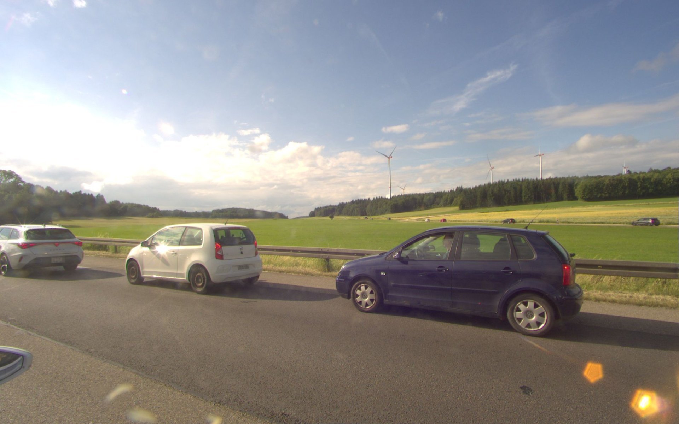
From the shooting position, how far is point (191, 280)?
7615 mm

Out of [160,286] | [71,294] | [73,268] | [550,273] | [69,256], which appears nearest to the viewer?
[550,273]

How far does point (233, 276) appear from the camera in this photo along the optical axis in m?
7.52

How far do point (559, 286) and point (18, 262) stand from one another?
42.0ft

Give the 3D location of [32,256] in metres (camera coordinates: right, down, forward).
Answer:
(-8.56, 1.01, 9.65)

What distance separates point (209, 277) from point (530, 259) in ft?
19.3

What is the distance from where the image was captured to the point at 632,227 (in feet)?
206

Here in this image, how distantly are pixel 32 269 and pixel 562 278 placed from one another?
1425 cm

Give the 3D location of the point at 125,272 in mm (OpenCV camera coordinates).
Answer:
(-6475, 1565, 10463)

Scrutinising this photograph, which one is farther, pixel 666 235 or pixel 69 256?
pixel 666 235

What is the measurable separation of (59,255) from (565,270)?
492 inches

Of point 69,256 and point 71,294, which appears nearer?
point 71,294

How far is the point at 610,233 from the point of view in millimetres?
53284

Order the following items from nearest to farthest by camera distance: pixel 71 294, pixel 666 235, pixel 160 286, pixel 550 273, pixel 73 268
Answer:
pixel 550 273
pixel 71 294
pixel 160 286
pixel 73 268
pixel 666 235

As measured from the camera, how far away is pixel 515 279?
4.70 m

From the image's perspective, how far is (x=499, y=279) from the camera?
4.79m

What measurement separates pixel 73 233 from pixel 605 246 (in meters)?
42.2

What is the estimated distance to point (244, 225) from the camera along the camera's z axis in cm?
838

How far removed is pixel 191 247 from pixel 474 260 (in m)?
5.74

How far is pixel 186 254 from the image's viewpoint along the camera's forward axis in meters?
7.58

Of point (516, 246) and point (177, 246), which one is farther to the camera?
point (177, 246)

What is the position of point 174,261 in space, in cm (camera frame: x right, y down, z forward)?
(-371, 94, 778)

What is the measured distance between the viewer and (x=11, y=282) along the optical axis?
341 inches
